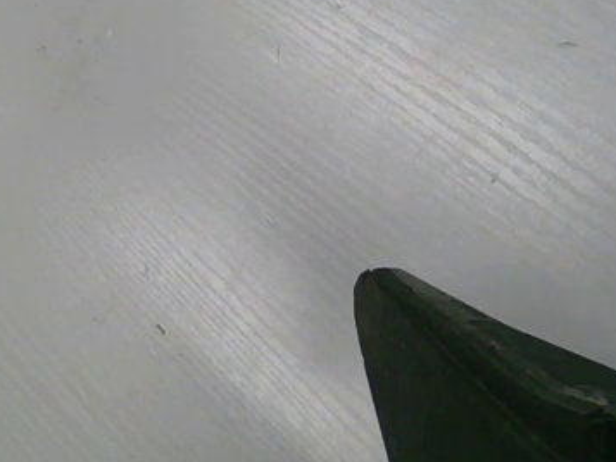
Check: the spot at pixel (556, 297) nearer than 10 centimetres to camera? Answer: No
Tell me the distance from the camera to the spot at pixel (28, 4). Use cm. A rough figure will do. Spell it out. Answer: Twenty-nine centimetres
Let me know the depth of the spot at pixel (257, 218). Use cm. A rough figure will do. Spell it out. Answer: Twenty-seven centimetres
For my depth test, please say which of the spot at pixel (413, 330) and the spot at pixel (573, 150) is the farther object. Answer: The spot at pixel (573, 150)
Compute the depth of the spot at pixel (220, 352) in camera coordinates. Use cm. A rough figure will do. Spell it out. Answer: Twenty-seven centimetres
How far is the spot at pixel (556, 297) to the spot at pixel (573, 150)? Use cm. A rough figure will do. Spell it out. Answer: Four centimetres
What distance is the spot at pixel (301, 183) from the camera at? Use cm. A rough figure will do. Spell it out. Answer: Twenty-six centimetres
